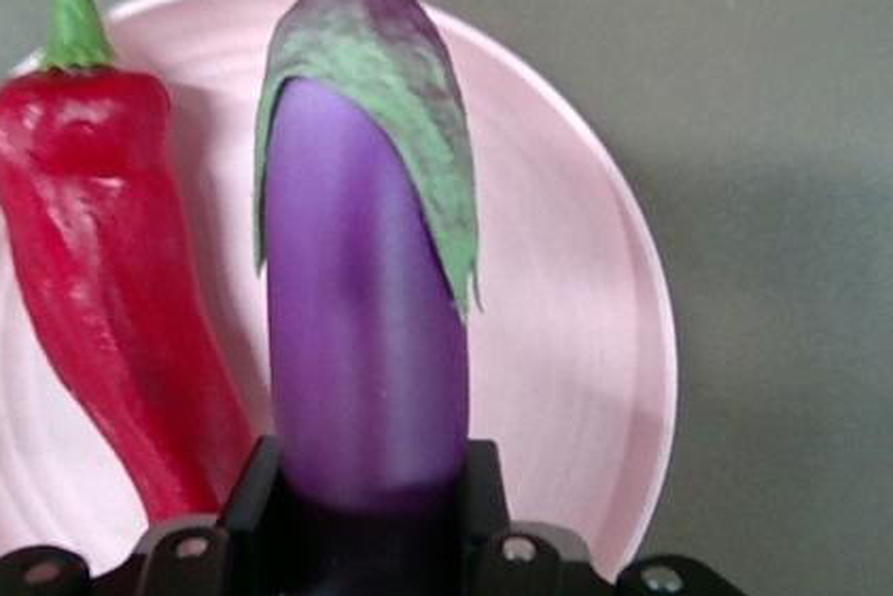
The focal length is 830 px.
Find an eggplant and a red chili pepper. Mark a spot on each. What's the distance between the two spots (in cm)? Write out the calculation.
Eggplant: pixel (361, 304), depth ≈ 12.1 cm
Red chili pepper: pixel (113, 293), depth ≈ 18.9 cm
Offset in the image plane ≈ 6.3 cm
Depth offset = 18.9 - 12.1 = 6.8 cm
Distance = sqrt(offset in the image plane^2 + depth offset^2) = sqrt(6.3^2 + 6.8^2) = 9.3 cm
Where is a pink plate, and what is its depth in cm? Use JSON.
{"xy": [580, 327], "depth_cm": 21.4}
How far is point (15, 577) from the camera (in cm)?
10.7
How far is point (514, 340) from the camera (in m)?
0.219
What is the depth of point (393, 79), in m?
0.115
